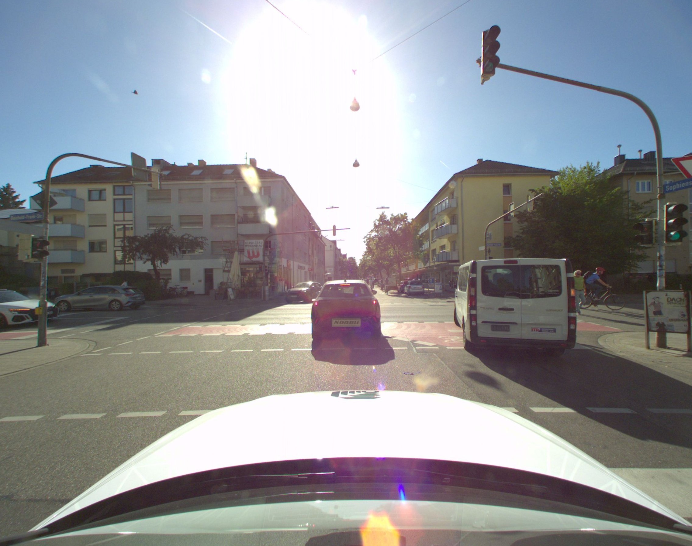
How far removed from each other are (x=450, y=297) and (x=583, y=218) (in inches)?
438

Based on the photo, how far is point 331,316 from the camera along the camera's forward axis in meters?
7.24

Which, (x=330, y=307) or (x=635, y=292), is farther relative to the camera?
(x=635, y=292)

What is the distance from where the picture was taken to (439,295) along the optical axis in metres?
25.9

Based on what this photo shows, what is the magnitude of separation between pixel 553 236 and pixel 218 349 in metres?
28.4

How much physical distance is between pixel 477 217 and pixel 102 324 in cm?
3077

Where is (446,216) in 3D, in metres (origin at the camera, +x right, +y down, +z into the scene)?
(11.97, -6.65, 34.80)

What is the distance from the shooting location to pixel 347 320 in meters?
7.10

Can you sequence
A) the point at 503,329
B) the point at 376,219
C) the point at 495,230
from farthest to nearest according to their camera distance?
the point at 376,219 → the point at 495,230 → the point at 503,329

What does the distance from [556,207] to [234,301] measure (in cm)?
2691

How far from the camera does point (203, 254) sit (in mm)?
31438

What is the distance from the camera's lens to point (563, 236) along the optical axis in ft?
73.9

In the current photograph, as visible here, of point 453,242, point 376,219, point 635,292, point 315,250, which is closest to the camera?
point 635,292

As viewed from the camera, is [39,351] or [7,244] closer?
[39,351]

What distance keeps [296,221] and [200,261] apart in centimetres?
1250

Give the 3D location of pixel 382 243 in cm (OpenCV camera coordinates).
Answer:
(486, -382, 3871)

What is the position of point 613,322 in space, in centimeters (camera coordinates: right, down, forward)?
(911, 166, 983)

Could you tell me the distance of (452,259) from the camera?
101 ft

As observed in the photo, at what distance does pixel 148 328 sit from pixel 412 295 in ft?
76.0

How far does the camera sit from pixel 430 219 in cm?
4305

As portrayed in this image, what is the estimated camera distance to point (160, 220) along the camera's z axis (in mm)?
32023

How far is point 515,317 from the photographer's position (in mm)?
5404

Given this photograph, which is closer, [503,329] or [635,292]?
[503,329]
